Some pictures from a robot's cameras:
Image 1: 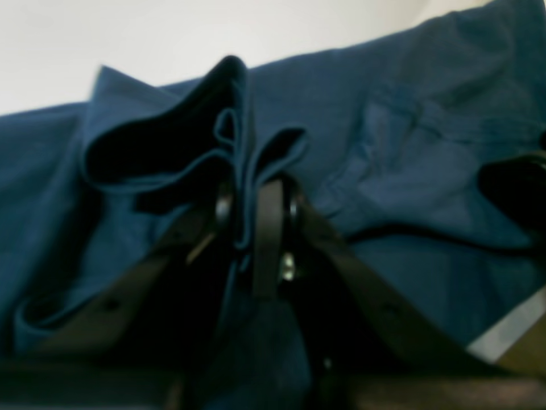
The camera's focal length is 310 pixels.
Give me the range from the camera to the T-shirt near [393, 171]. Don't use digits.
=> eighteen centimetres
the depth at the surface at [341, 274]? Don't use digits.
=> seven centimetres
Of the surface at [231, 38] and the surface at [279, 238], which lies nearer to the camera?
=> the surface at [279, 238]
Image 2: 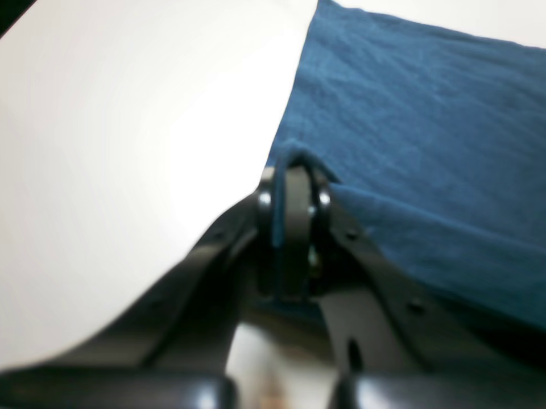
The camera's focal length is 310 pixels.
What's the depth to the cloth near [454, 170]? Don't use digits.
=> twenty-three centimetres
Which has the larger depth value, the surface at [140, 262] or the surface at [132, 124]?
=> the surface at [132, 124]
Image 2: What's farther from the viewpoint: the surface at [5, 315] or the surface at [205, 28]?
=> the surface at [205, 28]
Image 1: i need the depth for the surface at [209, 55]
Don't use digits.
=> seventeen centimetres
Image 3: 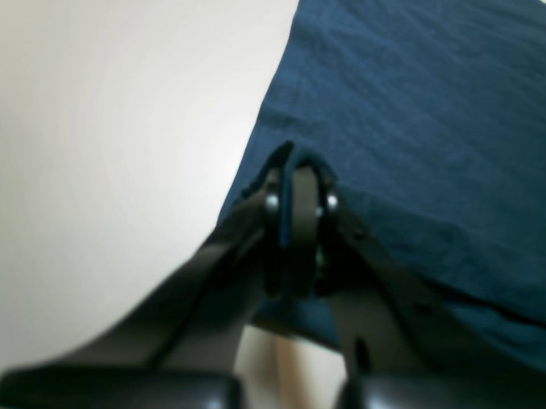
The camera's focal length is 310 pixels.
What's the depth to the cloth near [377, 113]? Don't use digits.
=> twenty centimetres
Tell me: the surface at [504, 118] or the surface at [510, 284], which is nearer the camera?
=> the surface at [510, 284]
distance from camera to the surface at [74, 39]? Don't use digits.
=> twenty-three centimetres
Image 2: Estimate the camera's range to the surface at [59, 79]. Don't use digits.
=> twenty-eight centimetres
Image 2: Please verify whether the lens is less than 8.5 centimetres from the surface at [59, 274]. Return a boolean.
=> false
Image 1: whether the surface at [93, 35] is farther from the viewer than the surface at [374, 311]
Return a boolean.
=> true
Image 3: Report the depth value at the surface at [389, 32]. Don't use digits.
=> twenty-three centimetres
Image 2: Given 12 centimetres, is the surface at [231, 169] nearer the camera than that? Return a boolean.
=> false
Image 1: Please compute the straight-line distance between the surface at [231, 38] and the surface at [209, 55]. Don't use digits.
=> two centimetres
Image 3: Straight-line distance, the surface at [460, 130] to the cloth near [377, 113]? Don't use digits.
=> six centimetres
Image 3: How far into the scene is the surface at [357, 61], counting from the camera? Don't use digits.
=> twenty-two centimetres
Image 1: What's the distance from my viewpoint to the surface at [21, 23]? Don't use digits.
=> thirteen centimetres
